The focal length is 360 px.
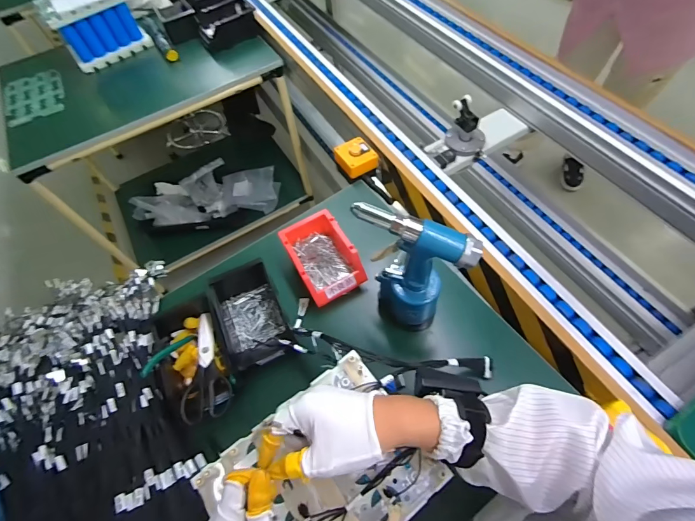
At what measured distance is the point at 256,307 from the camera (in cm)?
69.0

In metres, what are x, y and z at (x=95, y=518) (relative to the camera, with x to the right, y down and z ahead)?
(-0.361, 0.369, 0.511)

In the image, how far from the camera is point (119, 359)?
2.025ft

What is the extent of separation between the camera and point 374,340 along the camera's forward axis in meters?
0.628

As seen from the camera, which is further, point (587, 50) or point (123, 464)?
point (587, 50)

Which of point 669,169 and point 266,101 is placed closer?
point 669,169

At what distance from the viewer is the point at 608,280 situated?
3.543ft

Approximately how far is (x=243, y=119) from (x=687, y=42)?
1953 millimetres

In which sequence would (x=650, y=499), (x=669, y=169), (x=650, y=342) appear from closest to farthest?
(x=650, y=499), (x=669, y=169), (x=650, y=342)

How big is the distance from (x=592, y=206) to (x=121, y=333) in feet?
7.052

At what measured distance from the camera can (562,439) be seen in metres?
0.338

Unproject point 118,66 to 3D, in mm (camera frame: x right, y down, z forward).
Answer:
(-787, -667, 1228)

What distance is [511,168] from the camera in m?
1.441

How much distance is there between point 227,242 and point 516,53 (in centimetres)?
131.5

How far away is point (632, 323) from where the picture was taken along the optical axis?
3.467 feet

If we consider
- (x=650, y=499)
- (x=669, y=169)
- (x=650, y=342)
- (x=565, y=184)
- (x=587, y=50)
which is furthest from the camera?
(x=565, y=184)

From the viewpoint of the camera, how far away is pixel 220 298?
0.684 m

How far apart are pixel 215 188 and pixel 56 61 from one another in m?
0.663

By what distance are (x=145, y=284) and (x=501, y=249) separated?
0.728 metres

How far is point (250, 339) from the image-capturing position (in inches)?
25.94

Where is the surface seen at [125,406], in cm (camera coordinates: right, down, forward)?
(-36.5, 24.0, 58.8)

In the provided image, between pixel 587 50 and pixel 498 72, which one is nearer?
pixel 498 72

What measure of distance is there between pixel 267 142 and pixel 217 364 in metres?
1.671
